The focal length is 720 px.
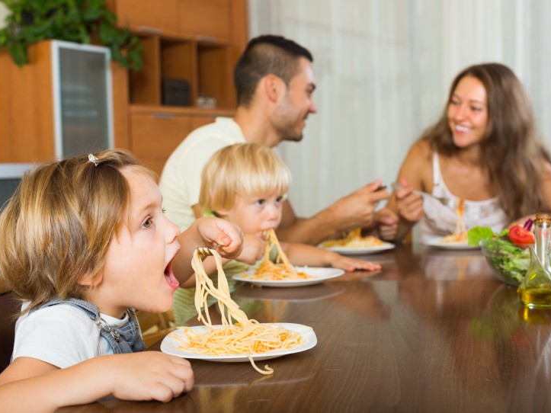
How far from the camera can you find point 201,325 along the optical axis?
1305mm

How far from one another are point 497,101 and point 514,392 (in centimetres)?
254

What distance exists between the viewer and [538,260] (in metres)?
1.44

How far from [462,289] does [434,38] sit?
383 centimetres

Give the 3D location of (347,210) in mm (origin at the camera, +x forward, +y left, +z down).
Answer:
(2634, -264, 15)

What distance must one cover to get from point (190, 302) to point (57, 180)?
983mm

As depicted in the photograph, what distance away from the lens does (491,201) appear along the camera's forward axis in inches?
123

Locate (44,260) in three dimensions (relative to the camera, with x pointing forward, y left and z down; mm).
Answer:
(1151, 369, 87)

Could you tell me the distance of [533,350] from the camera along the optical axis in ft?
3.68

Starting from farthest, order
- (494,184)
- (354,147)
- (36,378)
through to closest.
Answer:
1. (354,147)
2. (494,184)
3. (36,378)

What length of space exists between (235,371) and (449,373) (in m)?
0.30

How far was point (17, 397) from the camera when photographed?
912 millimetres

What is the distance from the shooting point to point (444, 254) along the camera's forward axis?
2445mm

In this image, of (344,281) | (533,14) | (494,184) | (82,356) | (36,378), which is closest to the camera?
(36,378)

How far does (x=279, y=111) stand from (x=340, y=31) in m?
2.92

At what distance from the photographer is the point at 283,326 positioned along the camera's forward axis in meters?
1.21

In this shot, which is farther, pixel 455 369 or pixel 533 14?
pixel 533 14

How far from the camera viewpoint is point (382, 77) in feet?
18.1

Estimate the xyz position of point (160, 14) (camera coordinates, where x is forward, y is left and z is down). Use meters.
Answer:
(5.46, 0.87, -1.46)

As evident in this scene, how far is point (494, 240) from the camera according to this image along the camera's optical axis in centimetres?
180

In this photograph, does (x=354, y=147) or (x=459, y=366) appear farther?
(x=354, y=147)

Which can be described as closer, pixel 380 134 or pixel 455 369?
pixel 455 369

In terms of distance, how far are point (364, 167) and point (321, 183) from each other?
40 centimetres
